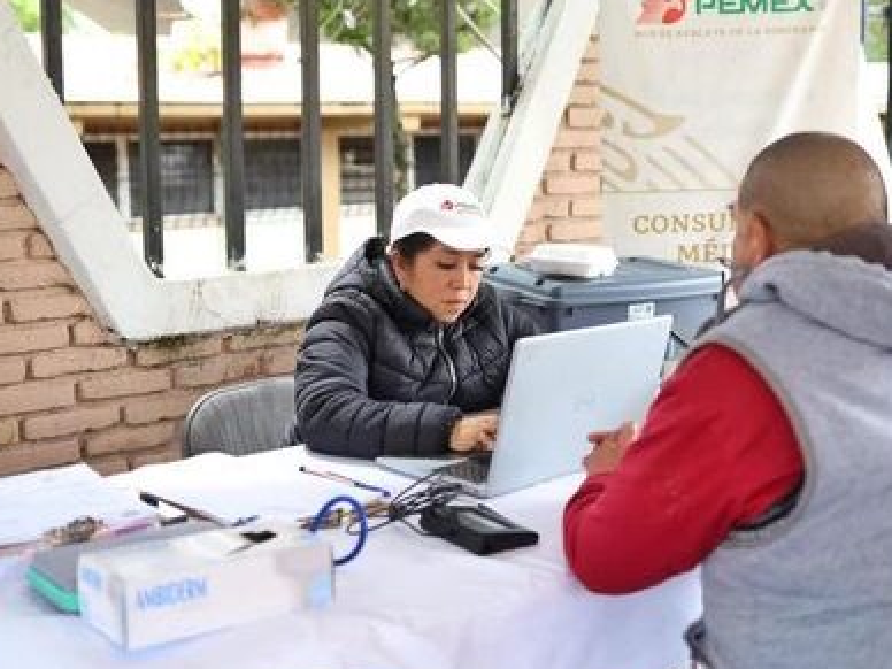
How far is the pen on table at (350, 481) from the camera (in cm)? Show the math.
Edge pixels: (299, 466), (390, 495)
Real size ~ 18.2 cm
Size in the image = sqrt((390 - 299)**2 + (495 - 466)**2) = 96 px
Focal length ~ 1410 px
Depth = focal length * real size / size in the image = 1410 * 18.2 / 96 = 267.3 cm
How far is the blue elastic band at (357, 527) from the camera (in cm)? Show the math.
Edge pixels: (323, 504), (360, 554)
Real size ~ 10.1 cm
Size in the image = sqrt((360 - 323)**2 + (554 - 504)**2) = 62 px
Depth = focal length * real size / size in the image = 1410 * 10.1 / 62 = 229.7 cm
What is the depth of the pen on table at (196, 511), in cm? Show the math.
Edge pixels: (138, 494), (253, 521)
Real size ~ 20.2 cm
Size in the image = sqrt((253 - 138)**2 + (521 - 494)**2) = 118 px
Depth = focal length * real size / size in the image = 1410 * 20.2 / 118 = 241.4 cm
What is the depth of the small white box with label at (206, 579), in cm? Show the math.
Edge pixels: (79, 608), (333, 558)
Real size ~ 33.6 cm
Size in the image = sqrt((333 - 79)**2 + (608 - 558)**2) = 259 px
Depth = focal length * real size / size in the image = 1410 * 33.6 / 259 = 182.9 cm
